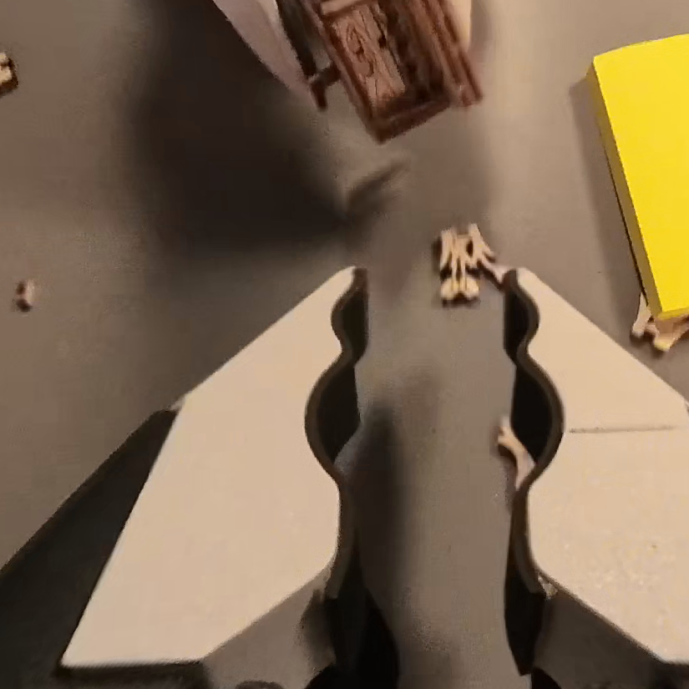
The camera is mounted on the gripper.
Kindly provide the distance between the point at (417, 141) and the point at (119, 235).
A: 23 cm
B: 9 cm
C: 14 cm
D: 6 cm
B
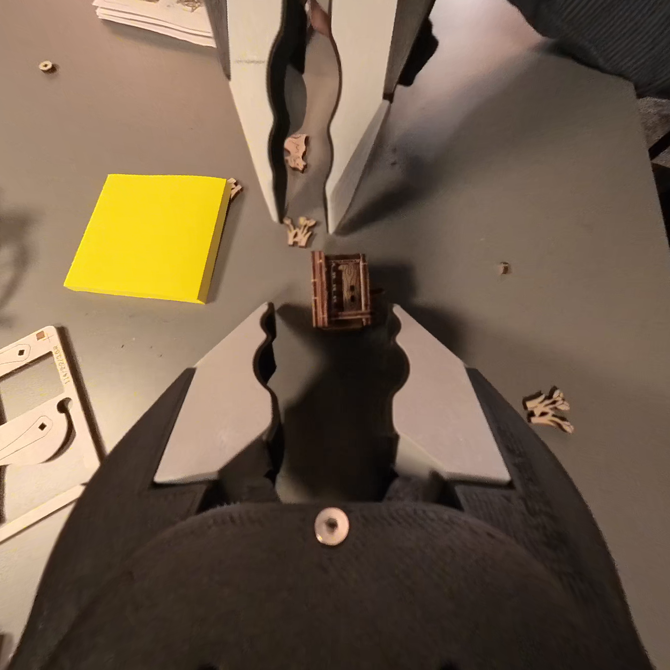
Kindly provide the distance between the point at (410, 126) and the point at (576, 397).
A: 12 cm
B: 8 cm
C: 5 cm
D: 19 cm
D
